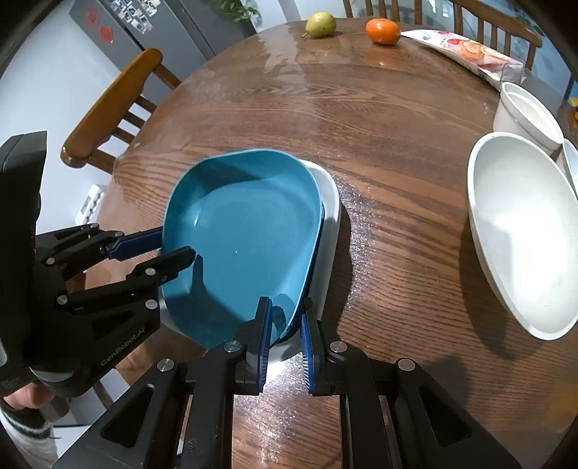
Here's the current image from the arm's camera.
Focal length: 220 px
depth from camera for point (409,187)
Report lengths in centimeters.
15.4
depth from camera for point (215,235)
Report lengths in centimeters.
16.0
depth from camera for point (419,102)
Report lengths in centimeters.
17.7
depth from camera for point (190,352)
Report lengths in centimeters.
16.4
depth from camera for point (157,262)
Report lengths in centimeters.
13.2
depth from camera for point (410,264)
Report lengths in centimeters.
13.8
